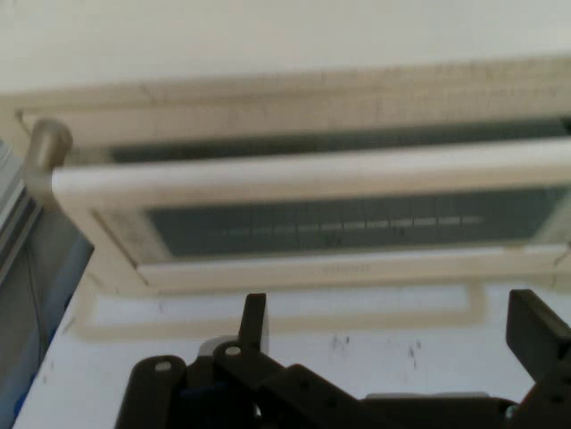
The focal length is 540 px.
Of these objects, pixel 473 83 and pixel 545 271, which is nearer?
pixel 473 83

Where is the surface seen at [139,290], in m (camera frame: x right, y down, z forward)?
(-0.138, 0.072, 0.509)

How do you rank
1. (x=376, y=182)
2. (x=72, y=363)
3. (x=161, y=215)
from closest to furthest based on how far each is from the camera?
(x=376, y=182)
(x=161, y=215)
(x=72, y=363)

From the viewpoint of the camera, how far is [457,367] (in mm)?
484

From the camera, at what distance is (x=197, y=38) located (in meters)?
0.322

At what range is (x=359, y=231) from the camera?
0.466 m

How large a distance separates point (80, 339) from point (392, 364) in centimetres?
29.5

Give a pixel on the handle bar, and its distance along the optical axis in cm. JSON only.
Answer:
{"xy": [312, 174], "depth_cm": 29.8}

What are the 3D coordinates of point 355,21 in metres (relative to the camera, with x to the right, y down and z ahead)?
(0.041, -0.113, 0.319)

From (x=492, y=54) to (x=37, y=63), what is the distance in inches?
10.26

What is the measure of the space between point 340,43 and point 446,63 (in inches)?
2.39

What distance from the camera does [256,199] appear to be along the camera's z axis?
31.1 centimetres

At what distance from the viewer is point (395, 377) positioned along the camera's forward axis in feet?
1.586

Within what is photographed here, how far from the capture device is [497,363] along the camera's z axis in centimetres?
48.4

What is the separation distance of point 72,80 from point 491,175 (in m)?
0.242

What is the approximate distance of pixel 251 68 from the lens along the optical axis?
310mm

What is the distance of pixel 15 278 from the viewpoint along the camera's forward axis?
62.4cm

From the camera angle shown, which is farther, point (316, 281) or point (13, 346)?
point (13, 346)
